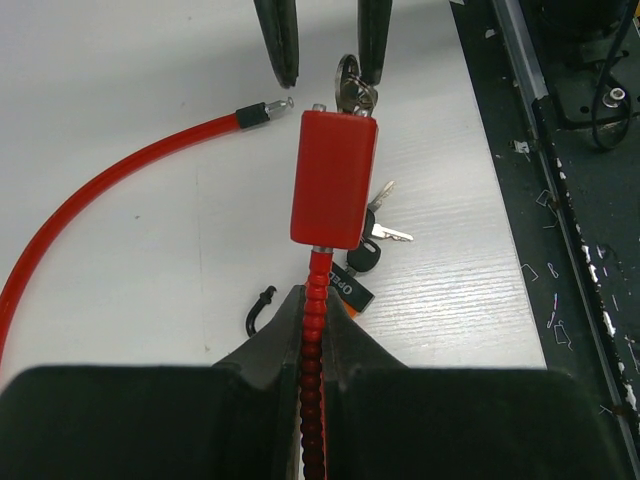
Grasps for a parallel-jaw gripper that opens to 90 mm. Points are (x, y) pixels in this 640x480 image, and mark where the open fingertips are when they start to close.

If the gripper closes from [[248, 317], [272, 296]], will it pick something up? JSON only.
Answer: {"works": false, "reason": "too_narrow"}

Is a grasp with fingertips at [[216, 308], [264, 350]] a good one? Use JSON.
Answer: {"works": false, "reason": "slips"}

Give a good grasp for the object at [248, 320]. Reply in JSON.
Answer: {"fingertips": [[250, 295], [270, 318]]}

